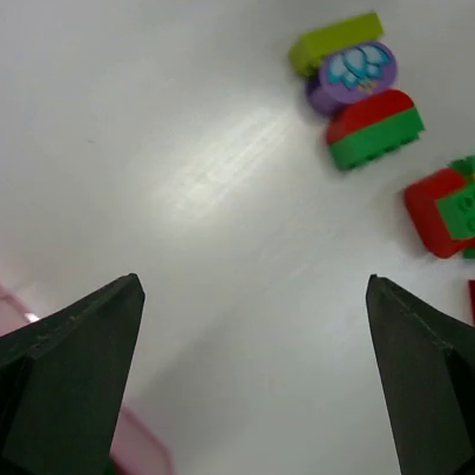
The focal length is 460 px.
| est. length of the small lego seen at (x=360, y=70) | 2.7 in. |
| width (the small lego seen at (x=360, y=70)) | 1.4 in. |
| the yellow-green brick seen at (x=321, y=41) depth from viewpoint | 12.6 in. |
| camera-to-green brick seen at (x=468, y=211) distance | 12.4 in. |
